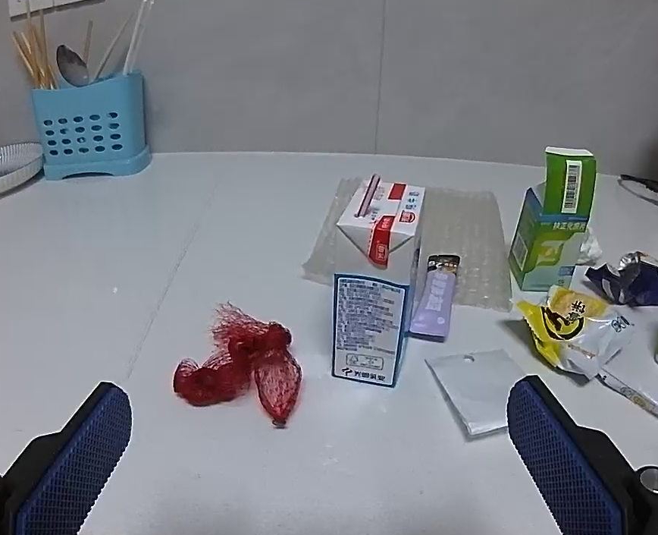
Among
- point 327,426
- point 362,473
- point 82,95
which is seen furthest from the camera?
point 82,95

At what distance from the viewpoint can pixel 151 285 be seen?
35.9 cm

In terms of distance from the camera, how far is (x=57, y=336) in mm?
299

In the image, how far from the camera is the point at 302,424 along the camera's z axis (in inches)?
9.88

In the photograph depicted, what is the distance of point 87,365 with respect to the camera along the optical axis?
0.910ft

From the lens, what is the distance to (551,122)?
60.1 centimetres

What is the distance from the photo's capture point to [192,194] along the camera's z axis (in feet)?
1.679

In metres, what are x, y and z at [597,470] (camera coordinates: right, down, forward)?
(0.049, 0.037, 0.068)

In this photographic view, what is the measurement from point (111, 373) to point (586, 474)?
28.0 centimetres

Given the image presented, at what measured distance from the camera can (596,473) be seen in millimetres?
68

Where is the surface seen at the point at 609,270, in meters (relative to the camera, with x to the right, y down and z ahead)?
(0.242, 0.003, 0.349)

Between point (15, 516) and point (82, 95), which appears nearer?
point (15, 516)

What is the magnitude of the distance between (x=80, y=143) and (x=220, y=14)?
248 mm

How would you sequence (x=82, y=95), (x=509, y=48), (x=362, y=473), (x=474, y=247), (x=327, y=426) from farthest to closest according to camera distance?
1. (x=509, y=48)
2. (x=82, y=95)
3. (x=474, y=247)
4. (x=327, y=426)
5. (x=362, y=473)

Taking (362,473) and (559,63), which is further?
(559,63)

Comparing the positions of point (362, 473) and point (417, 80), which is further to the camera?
point (417, 80)

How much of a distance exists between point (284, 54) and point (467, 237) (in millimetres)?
333

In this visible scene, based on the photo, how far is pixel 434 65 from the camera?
1.855 feet

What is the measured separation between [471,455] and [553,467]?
0.165m

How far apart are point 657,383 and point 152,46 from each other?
66.8 centimetres

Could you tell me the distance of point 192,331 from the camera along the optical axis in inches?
12.41

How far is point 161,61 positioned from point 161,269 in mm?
340

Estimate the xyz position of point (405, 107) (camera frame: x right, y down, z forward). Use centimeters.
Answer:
(10.4, -21.5, 59.7)
